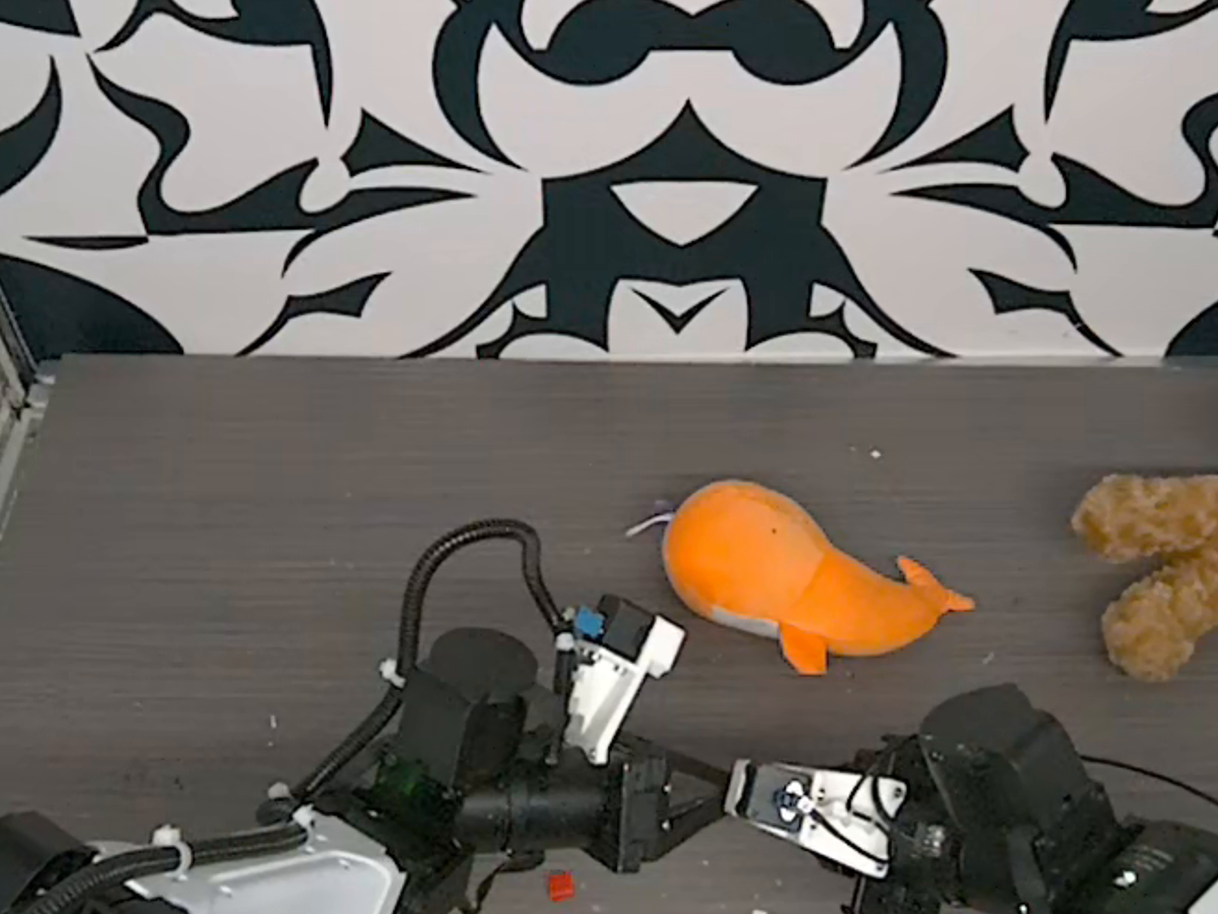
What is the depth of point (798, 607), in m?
1.001
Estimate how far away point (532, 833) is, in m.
0.759
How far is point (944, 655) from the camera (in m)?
1.047
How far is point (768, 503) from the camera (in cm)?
102.6
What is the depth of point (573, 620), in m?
0.787
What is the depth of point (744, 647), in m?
1.017
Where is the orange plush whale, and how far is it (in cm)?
(748, 551), 102.1 cm
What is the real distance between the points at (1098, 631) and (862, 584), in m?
0.173
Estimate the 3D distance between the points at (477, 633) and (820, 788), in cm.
19.7
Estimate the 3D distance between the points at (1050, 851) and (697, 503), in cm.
44.6
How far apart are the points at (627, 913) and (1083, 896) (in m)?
0.360
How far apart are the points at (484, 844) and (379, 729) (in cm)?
9.0
